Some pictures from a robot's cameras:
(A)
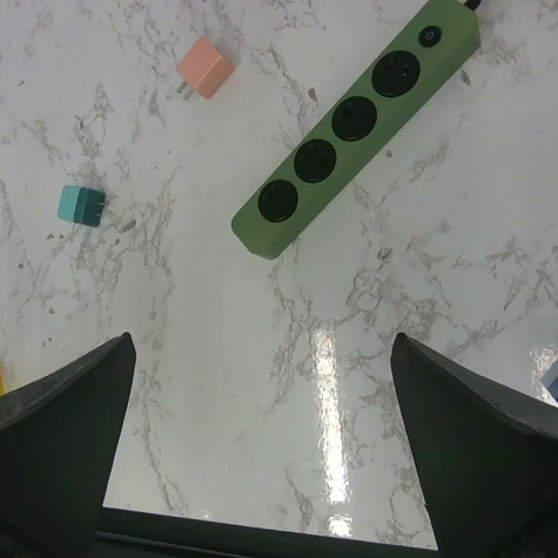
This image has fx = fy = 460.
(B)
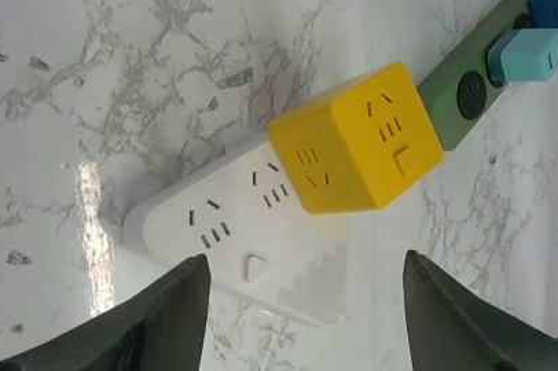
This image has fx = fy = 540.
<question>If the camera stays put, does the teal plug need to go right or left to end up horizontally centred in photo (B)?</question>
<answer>left</answer>
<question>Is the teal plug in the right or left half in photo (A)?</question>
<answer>left</answer>
